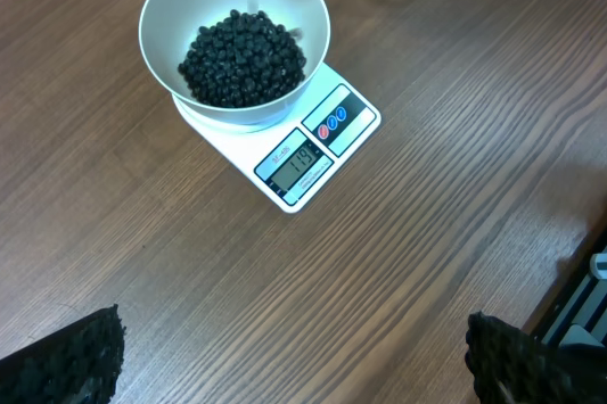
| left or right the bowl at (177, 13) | Left |
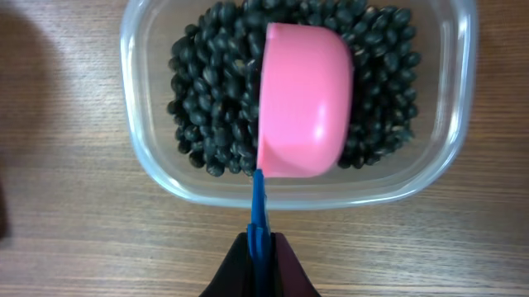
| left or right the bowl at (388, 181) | Right |
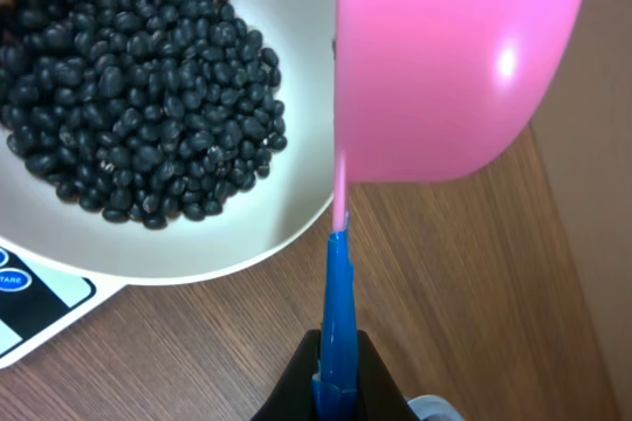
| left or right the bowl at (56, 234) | Left |
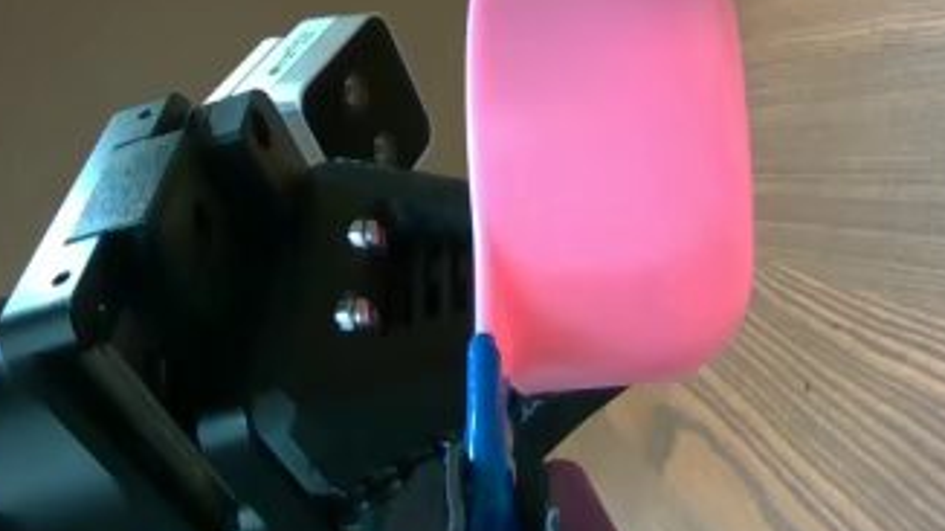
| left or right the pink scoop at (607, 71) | Right |
